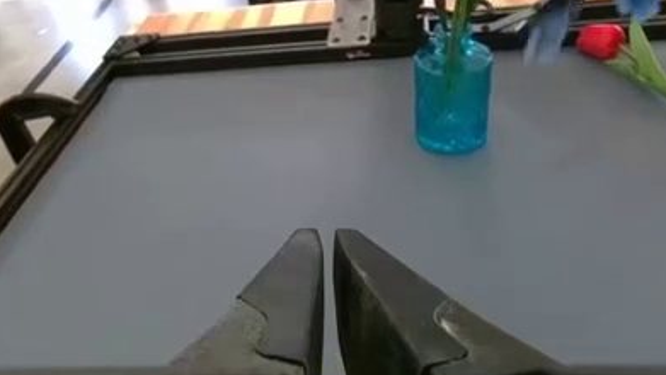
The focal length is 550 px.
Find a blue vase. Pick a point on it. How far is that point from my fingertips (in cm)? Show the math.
Where the fingertips would meet: at (325, 256), depth ≈ 11.0 cm
Blue vase: at (453, 99), depth ≈ 45.7 cm
Forward = object depth - fingertip depth = 45.7 - 11.0 = 34.7 cm
Right of the fingertips ≈ 13.9 cm
Down from the fingertips ≈ -6.9 cm
Straight-line distance = √(forward² + right² + down²) = √(34.7² + 13.9² + (-6.9)²) = 38.0 cm
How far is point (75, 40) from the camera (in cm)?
288.7
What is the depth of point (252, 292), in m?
0.077
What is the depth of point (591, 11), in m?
0.598
